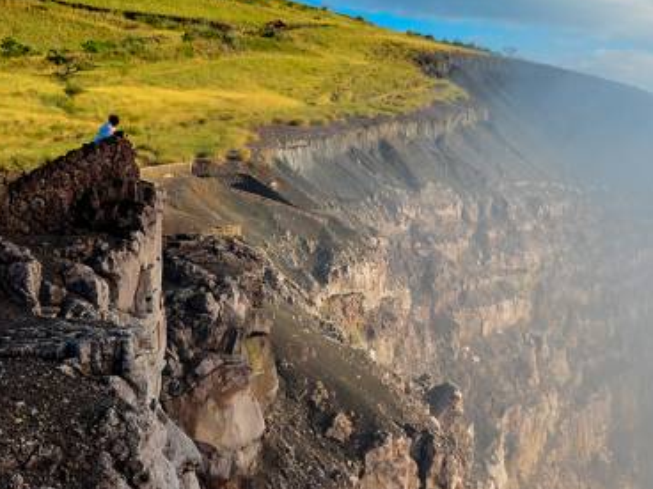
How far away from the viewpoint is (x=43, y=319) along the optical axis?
19606 millimetres

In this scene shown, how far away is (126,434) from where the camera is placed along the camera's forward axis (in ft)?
53.3

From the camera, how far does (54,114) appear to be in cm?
6244

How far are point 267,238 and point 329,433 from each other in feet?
53.4

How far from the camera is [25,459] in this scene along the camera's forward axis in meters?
15.0

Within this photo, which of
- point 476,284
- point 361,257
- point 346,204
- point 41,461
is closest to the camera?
point 41,461

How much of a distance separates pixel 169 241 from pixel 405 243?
35447mm

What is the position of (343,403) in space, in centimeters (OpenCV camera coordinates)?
(57, 525, 3457)

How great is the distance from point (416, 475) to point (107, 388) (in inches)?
824

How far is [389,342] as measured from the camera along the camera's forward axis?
59.5 metres

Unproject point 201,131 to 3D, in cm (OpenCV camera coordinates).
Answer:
(-736, -665, 6186)

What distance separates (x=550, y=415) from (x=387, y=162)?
2291cm

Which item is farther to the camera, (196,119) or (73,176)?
(196,119)

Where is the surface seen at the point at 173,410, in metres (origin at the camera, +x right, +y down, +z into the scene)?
(-3.82, 4.14, 26.36)

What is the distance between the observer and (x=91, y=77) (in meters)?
80.1

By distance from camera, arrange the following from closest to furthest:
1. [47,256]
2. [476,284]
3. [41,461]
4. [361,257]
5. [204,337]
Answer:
1. [41,461]
2. [47,256]
3. [204,337]
4. [361,257]
5. [476,284]

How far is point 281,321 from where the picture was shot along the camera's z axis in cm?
3665

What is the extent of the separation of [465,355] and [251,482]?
46642 mm

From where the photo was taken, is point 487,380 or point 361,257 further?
point 487,380

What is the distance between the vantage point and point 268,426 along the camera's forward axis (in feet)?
102

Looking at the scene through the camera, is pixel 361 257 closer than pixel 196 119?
Yes

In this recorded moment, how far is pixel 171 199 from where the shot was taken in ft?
143

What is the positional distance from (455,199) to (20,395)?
62937 mm
